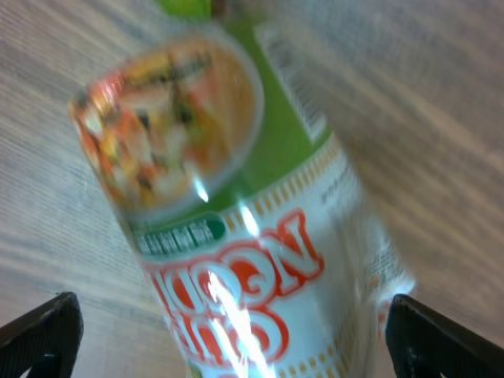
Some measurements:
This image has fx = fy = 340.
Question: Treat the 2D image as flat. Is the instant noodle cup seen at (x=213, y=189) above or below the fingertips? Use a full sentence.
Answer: The instant noodle cup seen at (x=213, y=189) appears above the fingertips in the 2D image.

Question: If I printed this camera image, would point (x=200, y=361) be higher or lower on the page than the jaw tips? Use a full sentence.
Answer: In the camera image, point (x=200, y=361) appears lower than the jaw tips.

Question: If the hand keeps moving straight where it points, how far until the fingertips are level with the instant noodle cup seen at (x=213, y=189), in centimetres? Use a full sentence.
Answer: Along where the gripper points, the separation between its tips and the instant noodle cup seen at (x=213, y=189) is 1.2 centimetres.

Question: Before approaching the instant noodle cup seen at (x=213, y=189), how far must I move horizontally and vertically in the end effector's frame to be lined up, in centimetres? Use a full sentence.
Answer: In gripper coordinates, pointing the fingers straight at the instant noodle cup seen at (x=213, y=189) calls for a shift of 0.5 centimetres left and 3.2 centimetres up.

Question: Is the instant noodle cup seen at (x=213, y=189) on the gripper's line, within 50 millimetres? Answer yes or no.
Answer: Yes.

